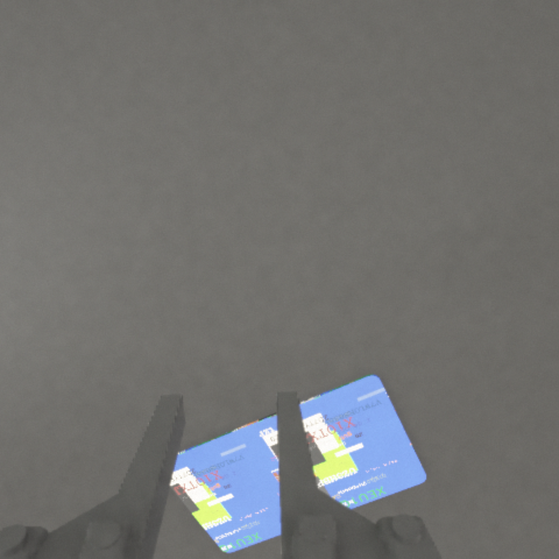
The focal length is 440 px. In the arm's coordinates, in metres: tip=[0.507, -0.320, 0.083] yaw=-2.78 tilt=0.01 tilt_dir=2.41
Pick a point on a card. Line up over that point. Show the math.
Card: pixel (341, 451)
Spot straight below the gripper: (237, 341)
Error right in the image ≈ 0.035 m
Error up in the image ≈ -0.045 m
Image right, in the arm's axes = (cos(yaw), sin(yaw)) = (cos(-2.78), sin(-2.78)) = (-0.935, -0.354)
Image up, in the arm's axes = (-sin(yaw), cos(yaw)) = (0.354, -0.935)
Move = error right × image right + error up × image up = 0.035 × (-0.935, -0.354) + (-0.045) × (0.354, -0.935) = (-0.049, 0.030) m
New position = tip + move = (0.507, -0.320) + (-0.049, 0.030) = (0.458, -0.290) m
Length of the move = √((-0.049)² + 0.030²) = 0.057 m
Lined up to begin with (within 0.02 m)? 0.057 ≥ 0.02, so no
